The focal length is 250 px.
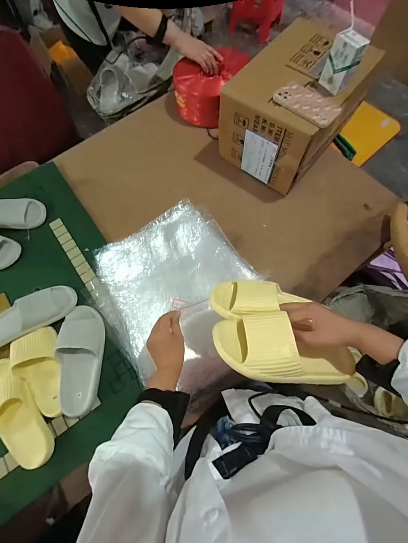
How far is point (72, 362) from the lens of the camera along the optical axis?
623 millimetres

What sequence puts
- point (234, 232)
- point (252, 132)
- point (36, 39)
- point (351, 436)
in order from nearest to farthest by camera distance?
point (351, 436)
point (252, 132)
point (234, 232)
point (36, 39)

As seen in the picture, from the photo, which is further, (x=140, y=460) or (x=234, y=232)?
(x=234, y=232)

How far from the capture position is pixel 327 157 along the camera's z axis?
33.19 inches

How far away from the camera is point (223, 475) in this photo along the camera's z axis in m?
0.316

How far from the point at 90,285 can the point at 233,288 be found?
42.7 centimetres

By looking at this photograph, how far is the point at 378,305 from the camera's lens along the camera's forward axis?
70.3cm

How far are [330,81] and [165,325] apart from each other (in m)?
0.697

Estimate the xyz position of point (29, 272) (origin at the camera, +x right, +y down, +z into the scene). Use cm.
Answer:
(-50.9, 0.4, 73.7)

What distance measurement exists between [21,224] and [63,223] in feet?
0.382

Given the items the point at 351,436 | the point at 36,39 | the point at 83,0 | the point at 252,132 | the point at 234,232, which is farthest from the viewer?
the point at 36,39

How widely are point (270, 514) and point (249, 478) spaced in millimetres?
91

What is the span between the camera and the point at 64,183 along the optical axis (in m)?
0.831

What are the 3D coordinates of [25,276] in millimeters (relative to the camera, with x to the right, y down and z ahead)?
(-517, 14, 731)

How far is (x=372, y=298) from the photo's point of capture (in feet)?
2.306

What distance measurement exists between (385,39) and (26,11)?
2193 millimetres

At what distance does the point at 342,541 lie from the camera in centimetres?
18.0

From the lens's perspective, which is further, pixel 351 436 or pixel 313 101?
pixel 313 101

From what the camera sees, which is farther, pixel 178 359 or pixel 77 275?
pixel 77 275

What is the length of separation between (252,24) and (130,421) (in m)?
2.550

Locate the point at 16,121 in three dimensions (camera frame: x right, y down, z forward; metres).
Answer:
(-0.782, -0.627, 1.057)

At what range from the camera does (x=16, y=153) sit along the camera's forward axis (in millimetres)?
1101

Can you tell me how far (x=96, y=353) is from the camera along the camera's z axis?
624 mm
